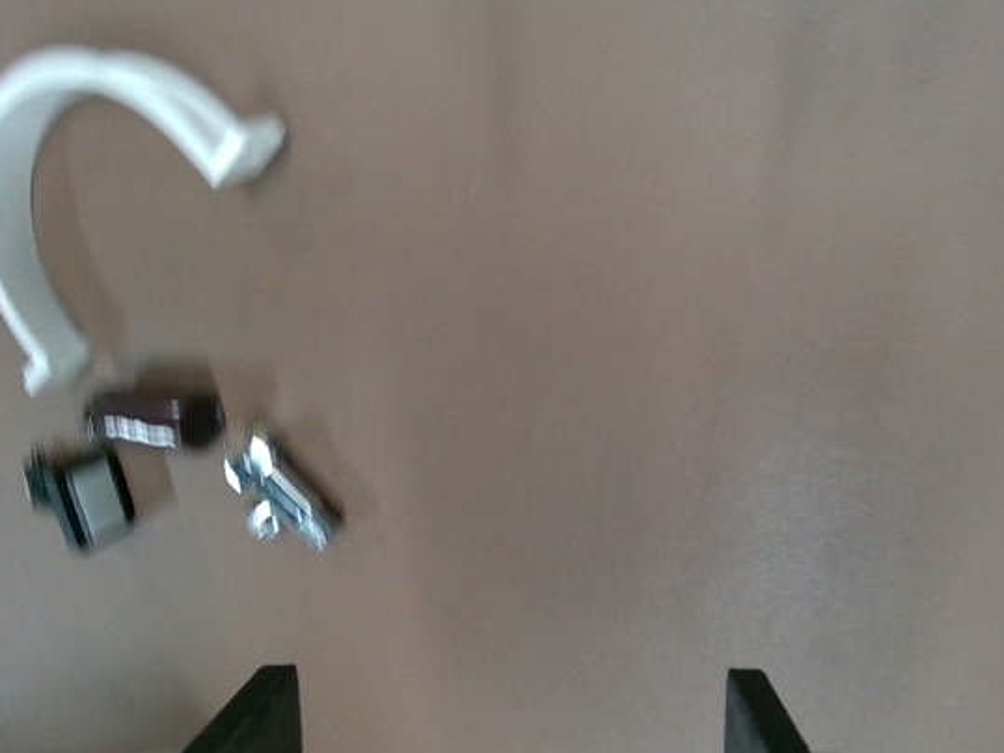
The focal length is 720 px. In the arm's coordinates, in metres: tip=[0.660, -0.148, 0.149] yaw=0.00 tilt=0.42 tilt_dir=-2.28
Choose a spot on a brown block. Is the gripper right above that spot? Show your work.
Brown block: pixel (151, 418)
Where the gripper would land: (635, 443)
Error right in the picture: about -0.229 m
Error up in the picture: about -0.002 m
Picture right, in the arm's axes = (cos(yaw), sin(yaw)) = (cos(0.00), sin(0.00)) = (1.000, 0.000)
Picture up, in the arm's axes = (-sin(yaw), cos(yaw)) = (0.000, 1.000)
Move = error right * picture right + error up * picture up = -0.229 * (1.000, 0.000) + (-0.002) * (0.000, 1.000) = (-0.229, -0.002) m
New position = tip + move = (0.660, -0.148) + (-0.229, -0.002) = (0.431, -0.150) m
Length of the move = sqrt((-0.229)^2 + (-0.002)^2) = 0.229 m
Lined up (within 0.02 m)? 0.229 >= 0.02, so no
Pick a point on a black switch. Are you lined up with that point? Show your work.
Black switch: pixel (82, 498)
Where the gripper would land: (635, 443)
Error right in the picture: about -0.297 m
Error up in the picture: about -0.057 m
Picture right, in the arm's axes = (cos(yaw), sin(yaw)) = (cos(0.00), sin(0.00)) = (1.000, 0.000)
Picture up, in the arm's axes = (-sin(yaw), cos(yaw)) = (0.000, 1.000)
Move = error right * picture right + error up * picture up = -0.297 * (1.000, 0.000) + (-0.057) * (0.000, 1.000) = (-0.297, -0.057) m
New position = tip + move = (0.660, -0.148) + (-0.297, -0.057) = (0.363, -0.205) m
Length of the move = sqrt((-0.297)^2 + (-0.057)^2) = 0.302 m
Lined up (within 0.02 m)? 0.302 >= 0.02, so no
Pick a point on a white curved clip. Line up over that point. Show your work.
White curved clip: pixel (4, 204)
Where the gripper would land: (635, 443)
Error right in the picture: about -0.301 m
Error up in the picture: about 0.094 m
Picture right, in the arm's axes = (cos(yaw), sin(yaw)) = (cos(0.00), sin(0.00)) = (1.000, 0.000)
Picture up, in the arm's axes = (-sin(yaw), cos(yaw)) = (0.000, 1.000)
Move = error right * picture right + error up * picture up = -0.301 * (1.000, 0.000) + 0.094 * (0.000, 1.000) = (-0.301, 0.094) m
New position = tip + move = (0.660, -0.148) + (-0.301, 0.094) = (0.359, -0.054) m
Length of the move = sqrt((-0.301)^2 + 0.094^2) = 0.315 m
Lined up already (within 0.02 m)? 0.315 >= 0.02, so no
